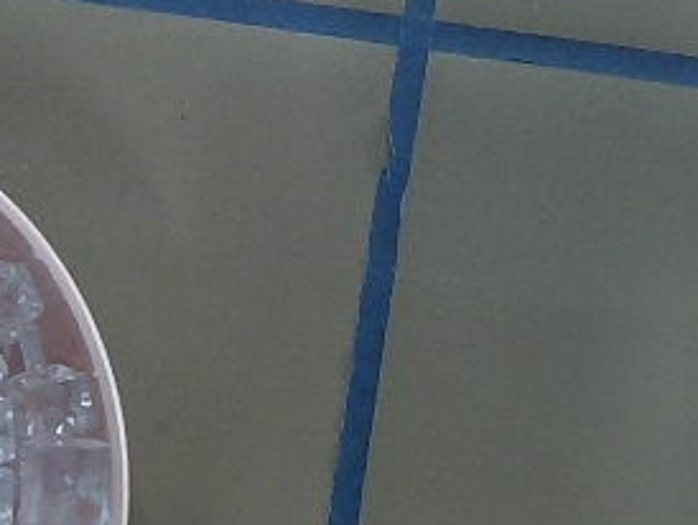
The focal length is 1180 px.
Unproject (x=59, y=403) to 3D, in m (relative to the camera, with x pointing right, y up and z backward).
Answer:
(-0.083, -0.041, -0.336)

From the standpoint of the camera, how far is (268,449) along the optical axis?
378 millimetres

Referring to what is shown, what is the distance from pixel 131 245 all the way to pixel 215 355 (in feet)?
0.15

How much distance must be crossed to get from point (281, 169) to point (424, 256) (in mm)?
55

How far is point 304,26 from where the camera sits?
393mm

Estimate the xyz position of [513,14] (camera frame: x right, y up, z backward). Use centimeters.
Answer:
(5.4, 8.2, -39.3)

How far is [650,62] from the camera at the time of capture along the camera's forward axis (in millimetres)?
391

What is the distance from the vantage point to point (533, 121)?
39.0cm

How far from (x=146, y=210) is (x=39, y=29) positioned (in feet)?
0.23

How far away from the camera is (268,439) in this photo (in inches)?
14.91

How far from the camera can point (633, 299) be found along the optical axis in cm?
38.3

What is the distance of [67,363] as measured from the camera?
0.34 meters

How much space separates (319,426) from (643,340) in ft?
0.36

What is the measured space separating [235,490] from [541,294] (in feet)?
0.39

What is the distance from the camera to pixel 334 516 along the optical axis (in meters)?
0.38

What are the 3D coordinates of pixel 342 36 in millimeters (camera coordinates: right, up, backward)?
(-2, 74, -393)

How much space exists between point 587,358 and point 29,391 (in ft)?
0.57

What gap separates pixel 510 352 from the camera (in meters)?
0.38
